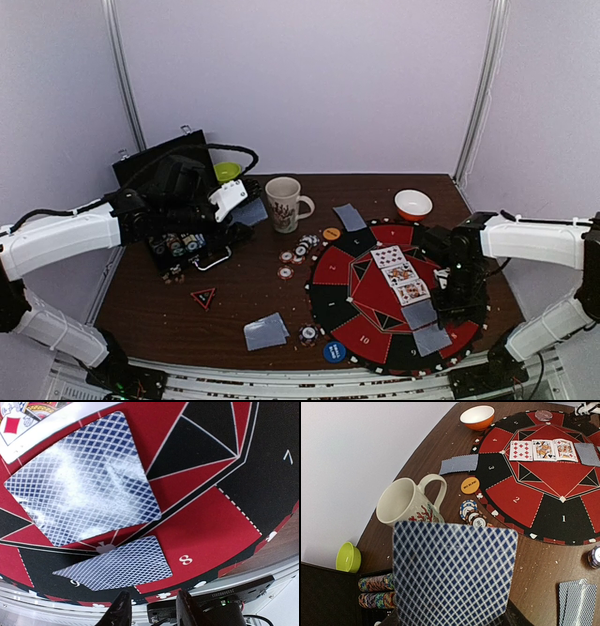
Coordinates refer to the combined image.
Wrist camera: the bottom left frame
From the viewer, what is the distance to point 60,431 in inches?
2.48

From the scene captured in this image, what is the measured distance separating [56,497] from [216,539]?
11.6 centimetres

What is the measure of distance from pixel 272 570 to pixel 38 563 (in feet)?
0.978

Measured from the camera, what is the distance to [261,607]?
0.295m

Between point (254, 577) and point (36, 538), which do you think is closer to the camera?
point (36, 538)

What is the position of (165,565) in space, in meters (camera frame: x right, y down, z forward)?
(0.011, 0.043, 0.124)

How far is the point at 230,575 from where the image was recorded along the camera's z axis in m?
0.163

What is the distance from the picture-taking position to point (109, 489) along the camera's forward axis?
0.083 m

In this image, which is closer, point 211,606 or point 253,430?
point 253,430

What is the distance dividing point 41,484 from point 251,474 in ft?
0.422

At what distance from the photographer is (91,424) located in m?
0.063

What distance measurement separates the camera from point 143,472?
7.7cm

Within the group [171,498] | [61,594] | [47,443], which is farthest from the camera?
[61,594]

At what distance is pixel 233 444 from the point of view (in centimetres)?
7.5

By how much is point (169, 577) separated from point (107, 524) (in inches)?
3.27

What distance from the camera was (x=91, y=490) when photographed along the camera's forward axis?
0.082 metres

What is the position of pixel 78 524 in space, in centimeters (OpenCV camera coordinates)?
(-4.7, 0.8, 9.4)

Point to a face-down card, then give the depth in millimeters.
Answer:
(119, 563), 116 millimeters
